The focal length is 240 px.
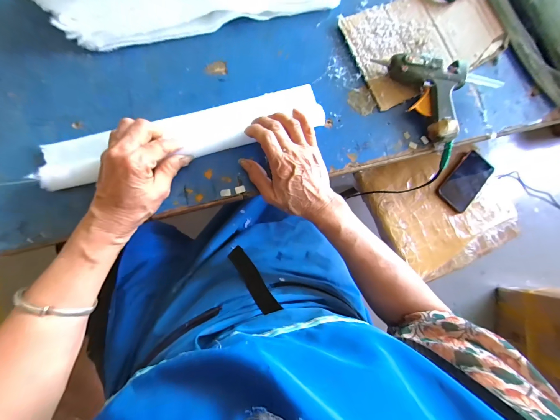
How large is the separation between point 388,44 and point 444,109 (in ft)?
0.417

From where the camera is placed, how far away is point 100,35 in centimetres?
28.3

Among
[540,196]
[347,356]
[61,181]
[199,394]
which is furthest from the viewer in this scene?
[540,196]

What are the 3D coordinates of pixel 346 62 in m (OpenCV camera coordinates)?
(0.097, -0.215, 0.345)

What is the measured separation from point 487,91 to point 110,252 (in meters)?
0.572

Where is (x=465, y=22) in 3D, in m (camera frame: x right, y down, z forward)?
(0.294, -0.296, 0.375)

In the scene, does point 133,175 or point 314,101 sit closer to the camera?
point 133,175

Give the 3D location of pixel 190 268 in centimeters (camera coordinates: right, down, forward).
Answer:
(-13.8, 9.0, 36.7)

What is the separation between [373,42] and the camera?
347mm

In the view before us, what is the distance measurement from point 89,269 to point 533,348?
140.1cm

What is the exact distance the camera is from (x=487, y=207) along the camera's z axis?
0.589 meters

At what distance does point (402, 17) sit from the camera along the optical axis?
360mm

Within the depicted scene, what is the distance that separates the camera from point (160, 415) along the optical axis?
15.6 cm

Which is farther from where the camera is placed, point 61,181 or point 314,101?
point 314,101

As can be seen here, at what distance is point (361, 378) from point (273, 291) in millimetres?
166

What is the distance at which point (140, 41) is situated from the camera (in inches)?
11.83

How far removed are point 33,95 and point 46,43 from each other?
0.067 m

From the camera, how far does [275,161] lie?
0.875 feet

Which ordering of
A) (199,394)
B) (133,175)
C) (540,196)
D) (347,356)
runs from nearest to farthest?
1. (199,394)
2. (347,356)
3. (133,175)
4. (540,196)

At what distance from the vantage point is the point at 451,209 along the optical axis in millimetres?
579

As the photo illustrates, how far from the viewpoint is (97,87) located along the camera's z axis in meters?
0.294

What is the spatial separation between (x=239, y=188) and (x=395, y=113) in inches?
9.84

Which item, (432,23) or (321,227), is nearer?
(321,227)
